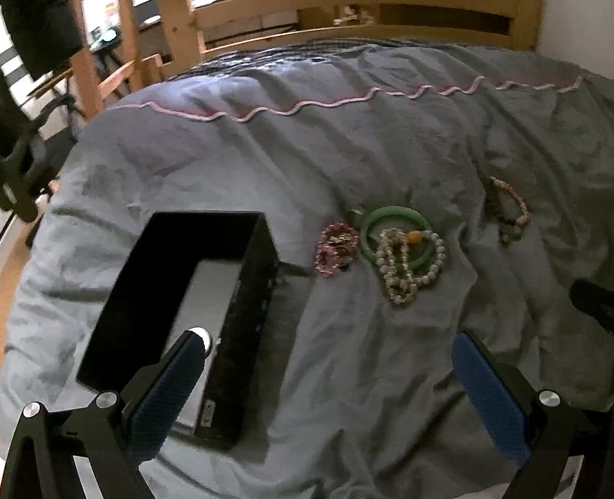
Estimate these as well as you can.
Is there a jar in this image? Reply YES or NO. NO
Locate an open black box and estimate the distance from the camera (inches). <193, 303>, 10.9 inches
